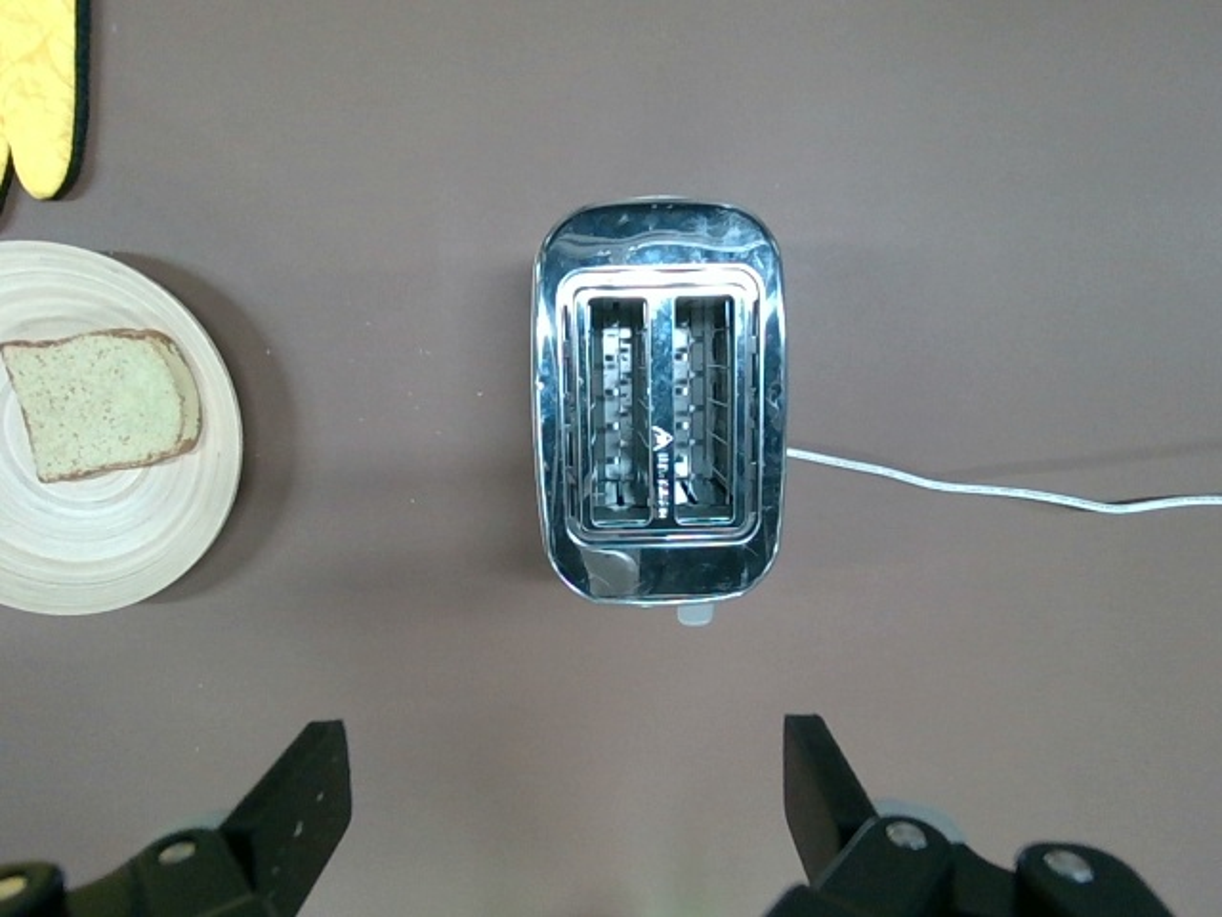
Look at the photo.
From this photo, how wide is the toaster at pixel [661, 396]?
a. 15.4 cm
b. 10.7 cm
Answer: a.
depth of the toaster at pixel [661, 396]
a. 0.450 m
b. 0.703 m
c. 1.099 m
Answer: a.
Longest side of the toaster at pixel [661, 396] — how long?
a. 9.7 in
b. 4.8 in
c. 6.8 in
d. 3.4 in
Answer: a.
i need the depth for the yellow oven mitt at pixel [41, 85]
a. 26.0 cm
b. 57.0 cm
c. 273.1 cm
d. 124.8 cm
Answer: b.
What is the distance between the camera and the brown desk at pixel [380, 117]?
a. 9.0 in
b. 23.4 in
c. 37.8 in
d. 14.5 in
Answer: b.
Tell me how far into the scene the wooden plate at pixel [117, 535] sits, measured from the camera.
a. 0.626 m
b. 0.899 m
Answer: a.
